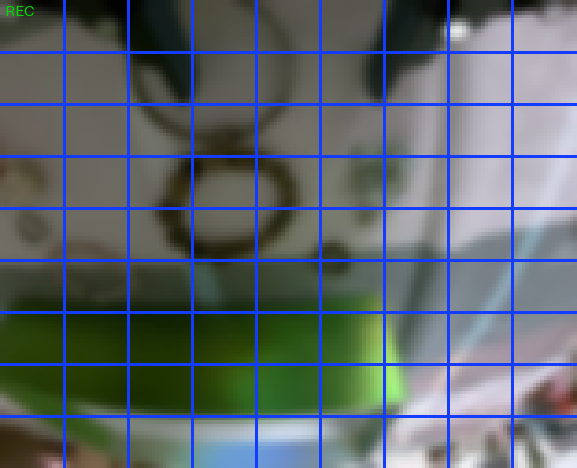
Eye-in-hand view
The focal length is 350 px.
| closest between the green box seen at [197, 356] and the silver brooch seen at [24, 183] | the silver brooch |
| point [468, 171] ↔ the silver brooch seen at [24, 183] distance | 21.3 centimetres |
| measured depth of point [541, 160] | 14.9 centimetres |
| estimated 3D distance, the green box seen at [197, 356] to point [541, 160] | 21.3 centimetres |
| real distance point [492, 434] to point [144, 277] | 388.7 centimetres |
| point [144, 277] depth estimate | 19.5 centimetres |
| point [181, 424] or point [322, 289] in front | point [322, 289] |
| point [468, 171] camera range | 15.1 centimetres |
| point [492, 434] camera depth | 271.2 centimetres |
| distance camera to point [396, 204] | 16.0 centimetres |
